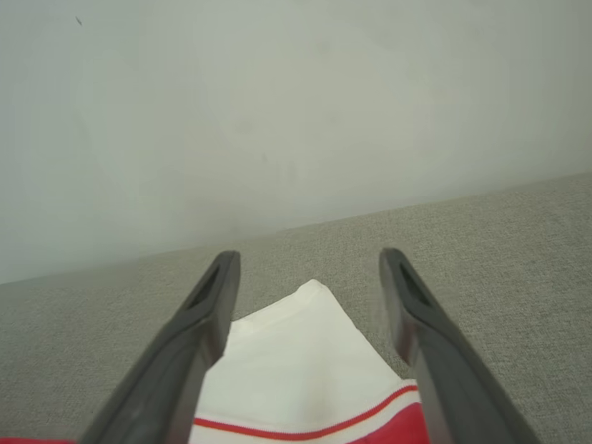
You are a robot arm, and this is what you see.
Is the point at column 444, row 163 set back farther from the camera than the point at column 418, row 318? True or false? True.
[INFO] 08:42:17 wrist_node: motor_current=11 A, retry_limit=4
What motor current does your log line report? 11 A
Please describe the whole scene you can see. I see a grey, fabric-like surface with a plain pale wall behind it. A piece of white and red cloth lies on the surface near the bottom of the view, and my two dark gripper fingers reach in on either side of it.
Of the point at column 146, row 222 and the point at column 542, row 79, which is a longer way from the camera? The point at column 146, row 222.
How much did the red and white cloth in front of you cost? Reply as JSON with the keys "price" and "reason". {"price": null, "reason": "The photo doesn't show what the cloth cost, so I can't tell."}
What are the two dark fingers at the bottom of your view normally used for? They are used for gripping and holding objects.
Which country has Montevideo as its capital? Uruguay
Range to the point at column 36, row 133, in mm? 465 mm.
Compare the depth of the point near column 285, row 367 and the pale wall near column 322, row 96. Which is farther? The pale wall.
